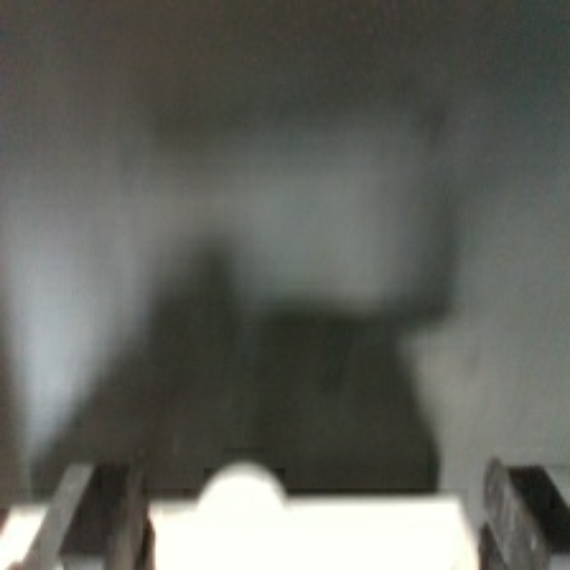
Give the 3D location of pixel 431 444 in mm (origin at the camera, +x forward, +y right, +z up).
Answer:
(108, 38, -25)

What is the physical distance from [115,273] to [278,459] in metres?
0.05

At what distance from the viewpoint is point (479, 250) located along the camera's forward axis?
9.7cm

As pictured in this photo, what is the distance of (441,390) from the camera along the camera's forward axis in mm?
105

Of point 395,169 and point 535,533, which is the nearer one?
point 535,533

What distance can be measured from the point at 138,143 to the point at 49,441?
0.05m

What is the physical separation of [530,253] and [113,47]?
0.10 m

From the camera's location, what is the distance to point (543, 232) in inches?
3.83

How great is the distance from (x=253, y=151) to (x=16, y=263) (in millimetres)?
54

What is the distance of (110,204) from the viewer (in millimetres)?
88

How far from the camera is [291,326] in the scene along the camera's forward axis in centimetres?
9.8

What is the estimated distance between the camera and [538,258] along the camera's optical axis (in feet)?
0.32

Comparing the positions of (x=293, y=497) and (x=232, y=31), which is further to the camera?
(x=293, y=497)

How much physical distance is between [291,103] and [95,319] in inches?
2.08

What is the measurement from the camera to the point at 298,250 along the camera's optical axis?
93 millimetres

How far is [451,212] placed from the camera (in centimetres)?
9.4

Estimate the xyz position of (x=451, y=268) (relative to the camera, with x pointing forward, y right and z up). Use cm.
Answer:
(9.7, 3.9, 0.2)

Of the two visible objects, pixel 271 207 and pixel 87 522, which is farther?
pixel 271 207

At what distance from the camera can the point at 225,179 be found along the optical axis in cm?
8.8

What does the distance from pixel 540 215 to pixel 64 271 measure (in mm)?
110

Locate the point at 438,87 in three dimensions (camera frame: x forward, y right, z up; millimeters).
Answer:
(88, 33, 24)
